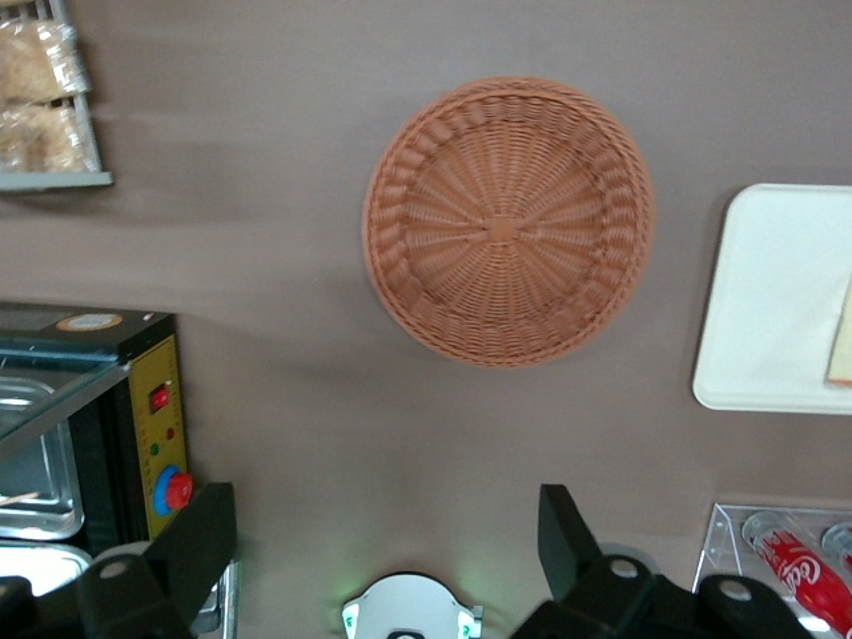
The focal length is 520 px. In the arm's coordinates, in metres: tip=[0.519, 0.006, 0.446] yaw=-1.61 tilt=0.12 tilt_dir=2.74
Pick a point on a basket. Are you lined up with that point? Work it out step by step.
Basket: at (509, 222)
Where the gripper would land: (432, 268)
Error right in the picture ≈ 0.084 m
Error up in the picture ≈ 0.049 m
Picture right, in the arm's axes = (cos(yaw), sin(yaw)) = (cos(-1.61), sin(-1.61)) = (-0.039, -0.999)
Picture up, in the arm's axes = (-sin(yaw), cos(yaw)) = (0.999, -0.039)
Move = error right × picture right + error up × picture up = 0.084 × (-0.039, -0.999) + 0.049 × (0.999, -0.039) = (0.046, -0.086) m
New position = tip + move = (0.519, 0.006) + (0.046, -0.086) = (0.565, -0.080) m
Distance to move = √(0.046² + (-0.086)²) = 0.098 m
Lined up (within 0.02 m)? 0.098 ≥ 0.02, so no
